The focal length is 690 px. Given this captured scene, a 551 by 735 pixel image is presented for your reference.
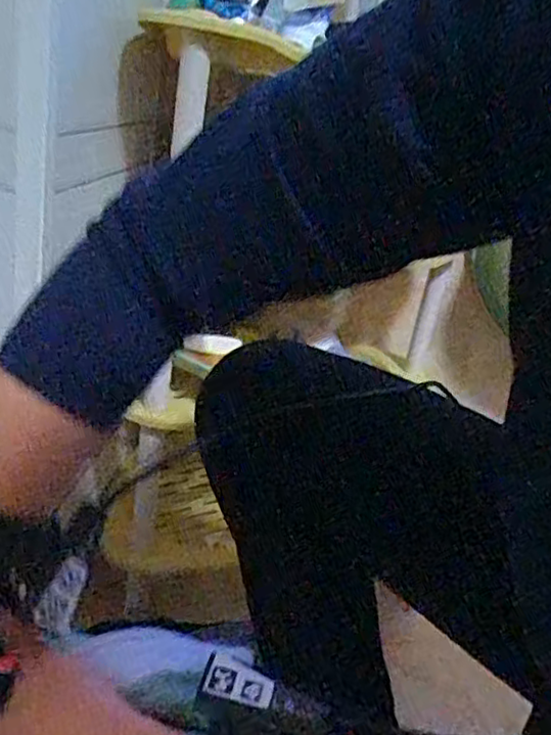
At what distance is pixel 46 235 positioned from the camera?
0.626 metres

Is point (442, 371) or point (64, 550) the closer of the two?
point (64, 550)

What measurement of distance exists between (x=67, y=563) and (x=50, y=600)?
2.0 centimetres

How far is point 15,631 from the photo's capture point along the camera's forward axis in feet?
1.133

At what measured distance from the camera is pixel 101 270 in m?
0.343

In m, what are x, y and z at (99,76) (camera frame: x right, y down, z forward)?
(-0.202, -0.333, 0.788)

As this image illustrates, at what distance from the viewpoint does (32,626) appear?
1.143 ft

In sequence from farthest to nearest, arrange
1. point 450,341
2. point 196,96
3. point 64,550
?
1. point 450,341
2. point 196,96
3. point 64,550

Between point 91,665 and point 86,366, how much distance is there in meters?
0.157

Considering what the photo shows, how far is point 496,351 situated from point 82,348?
0.740 metres

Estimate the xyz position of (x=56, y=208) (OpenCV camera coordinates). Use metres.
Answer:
(-0.195, -0.142, 0.611)

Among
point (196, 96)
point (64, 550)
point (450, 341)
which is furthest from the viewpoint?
point (450, 341)

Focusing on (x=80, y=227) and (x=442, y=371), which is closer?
(x=80, y=227)

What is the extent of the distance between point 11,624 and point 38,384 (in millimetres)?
122

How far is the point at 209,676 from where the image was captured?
1.142 feet

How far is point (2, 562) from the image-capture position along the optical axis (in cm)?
34.5

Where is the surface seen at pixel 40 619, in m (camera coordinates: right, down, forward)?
(-0.121, 0.130, 0.350)

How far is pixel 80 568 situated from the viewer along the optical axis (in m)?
0.361

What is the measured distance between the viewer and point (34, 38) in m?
0.645

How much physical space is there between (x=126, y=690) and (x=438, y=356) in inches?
27.91

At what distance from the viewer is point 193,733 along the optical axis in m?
0.329

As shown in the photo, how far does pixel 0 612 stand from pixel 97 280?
0.175m
